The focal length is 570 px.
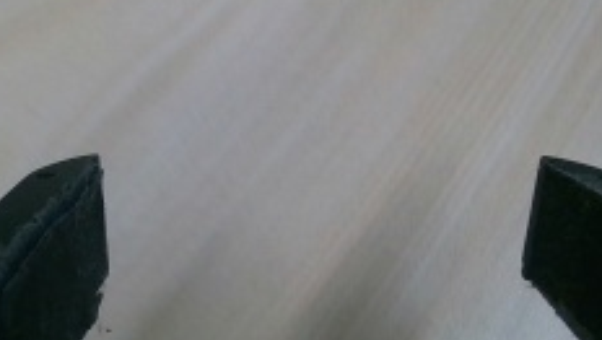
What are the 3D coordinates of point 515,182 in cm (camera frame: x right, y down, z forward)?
(5.5, 0.3, 15.0)

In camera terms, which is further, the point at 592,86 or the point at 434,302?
the point at 592,86

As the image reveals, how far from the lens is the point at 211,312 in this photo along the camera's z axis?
0.410 feet

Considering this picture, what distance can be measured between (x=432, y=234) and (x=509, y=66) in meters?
0.060

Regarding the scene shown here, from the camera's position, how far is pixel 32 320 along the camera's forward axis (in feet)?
0.223

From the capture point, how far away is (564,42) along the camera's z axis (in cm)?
17.3

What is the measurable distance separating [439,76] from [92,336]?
113 millimetres

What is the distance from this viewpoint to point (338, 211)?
0.139 m

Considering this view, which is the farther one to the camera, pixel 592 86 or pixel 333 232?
pixel 592 86

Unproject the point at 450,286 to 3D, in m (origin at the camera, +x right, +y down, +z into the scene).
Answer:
(0.035, 0.027, 0.135)

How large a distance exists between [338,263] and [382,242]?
12 mm

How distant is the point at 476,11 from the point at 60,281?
0.145 meters

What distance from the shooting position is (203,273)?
0.128 m

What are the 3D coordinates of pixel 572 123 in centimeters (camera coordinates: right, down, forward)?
(7.5, -1.3, 16.1)

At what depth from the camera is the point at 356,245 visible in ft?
0.448

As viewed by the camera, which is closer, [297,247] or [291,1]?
[297,247]

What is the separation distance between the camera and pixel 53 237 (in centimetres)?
7.3

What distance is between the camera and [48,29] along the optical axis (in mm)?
149

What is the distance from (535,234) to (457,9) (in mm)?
100

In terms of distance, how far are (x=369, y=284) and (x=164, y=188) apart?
5.4cm

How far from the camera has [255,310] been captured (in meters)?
0.126
